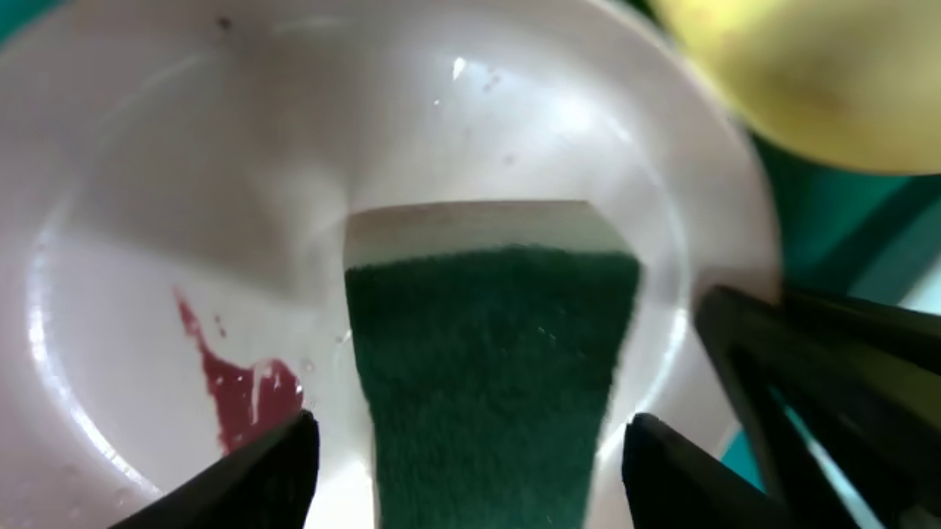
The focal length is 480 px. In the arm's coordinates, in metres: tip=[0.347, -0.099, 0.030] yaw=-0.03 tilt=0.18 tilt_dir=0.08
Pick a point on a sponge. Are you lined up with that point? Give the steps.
Sponge: pixel (493, 353)
Where the gripper would land: (465, 428)
Offset right in the image ≈ 0.004 m
Offset up in the image ≈ 0.018 m
Image right, in the arm's axes = (cos(yaw), sin(yaw)) = (cos(-0.03), sin(-0.03)) = (1.000, -0.030)
Image up, in the arm's axes = (-sin(yaw), cos(yaw)) = (0.030, 1.000)
Move = offset right × image right + offset up × image up = 0.004 × (1.000, -0.030) + 0.018 × (0.030, 1.000) = (0.005, 0.018) m
Goal = tip + move = (0.347, -0.099) + (0.005, 0.018) = (0.352, -0.081) m
Length of the move = √(0.005² + 0.018²) = 0.019 m
Lined up (within 0.02 m)? 0.019 < 0.02, so yes
